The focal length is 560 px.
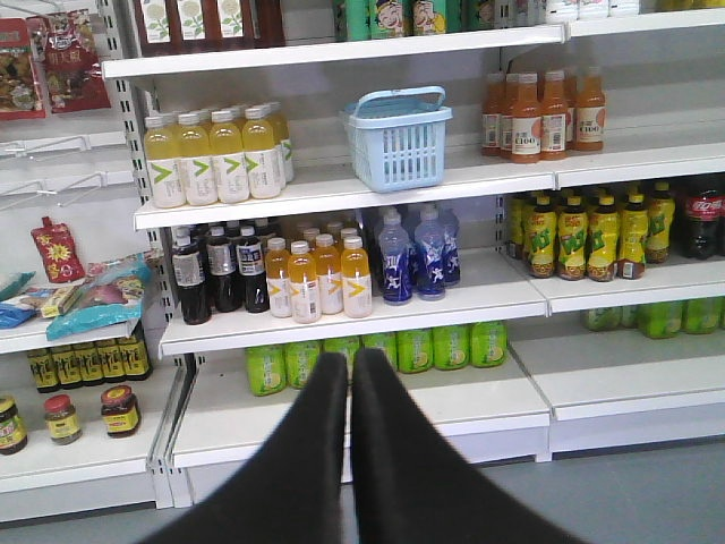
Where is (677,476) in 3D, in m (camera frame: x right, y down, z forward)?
(0.757, 0.519, 1.290)

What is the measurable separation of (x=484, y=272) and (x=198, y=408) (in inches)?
32.03

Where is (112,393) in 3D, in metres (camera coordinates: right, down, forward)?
(-0.552, 0.338, 1.325)

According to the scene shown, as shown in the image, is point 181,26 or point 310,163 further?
point 310,163

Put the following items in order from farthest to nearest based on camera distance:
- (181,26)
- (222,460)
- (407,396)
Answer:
(222,460) → (181,26) → (407,396)

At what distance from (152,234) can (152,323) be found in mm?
273

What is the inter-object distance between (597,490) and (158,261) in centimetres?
121.2

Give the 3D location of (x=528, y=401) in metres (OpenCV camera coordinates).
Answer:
(0.435, 0.366, 1.356)

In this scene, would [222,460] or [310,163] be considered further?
[310,163]

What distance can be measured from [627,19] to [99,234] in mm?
1327

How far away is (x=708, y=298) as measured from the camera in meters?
1.50

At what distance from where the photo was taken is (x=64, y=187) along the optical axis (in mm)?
1411

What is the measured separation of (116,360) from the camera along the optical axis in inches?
61.48

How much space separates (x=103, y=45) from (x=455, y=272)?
1020 millimetres

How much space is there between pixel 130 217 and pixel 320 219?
50.4cm

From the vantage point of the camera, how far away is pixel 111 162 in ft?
4.67

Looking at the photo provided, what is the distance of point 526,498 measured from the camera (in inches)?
49.98

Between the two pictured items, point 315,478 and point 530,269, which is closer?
point 315,478

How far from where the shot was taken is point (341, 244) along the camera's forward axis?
136.1 centimetres

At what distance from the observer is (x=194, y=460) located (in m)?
1.28

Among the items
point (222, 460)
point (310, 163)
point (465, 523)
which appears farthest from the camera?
point (310, 163)

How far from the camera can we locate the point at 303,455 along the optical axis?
80 mm

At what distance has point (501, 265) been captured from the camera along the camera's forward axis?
149.3cm
